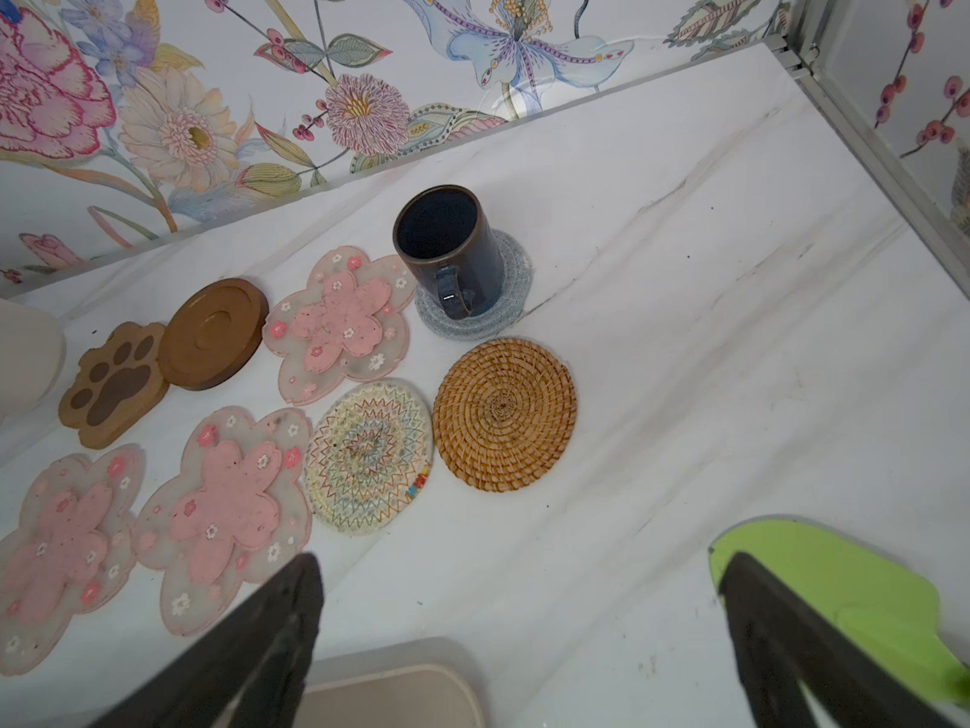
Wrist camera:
How far should you strafe to line up with the tan woven coaster located at [506, 398]? Give it in m. Reply in plain English. The side offset from the fingertips to the tan woven coaster located at [506, 398] works out to 0.005 meters left.
alignment move for the navy mug located at [442, 233]? Give it in m. Reply in plain English. The gripper is lined up with the navy mug located at [442, 233] once it moves 0.054 meters left and 0.018 meters up.
Tell me how much farther the gripper must advance to line up with the tan woven coaster located at [506, 398]. Give it in m. Reply in plain English. The gripper's remaining advance to be level with the tan woven coaster located at [506, 398] is 0.189 meters.
Are my finger tips less than 0.42 meters off from the pink flower coaster located at [224, 524]? Yes.
What's the remaining forward stroke to the grey-blue coaster located at [518, 279]? Give it in m. Reply in plain English. The forward offset of the grey-blue coaster located at [518, 279] from the gripper's fingertips along the gripper's axis is 0.266 meters.
What lateral correction lines the TCP up with the grey-blue coaster located at [518, 279]? Give it in m. Reply in plain English. Measured sideways from the fingers, the position of the grey-blue coaster located at [518, 279] is 0.005 meters right.
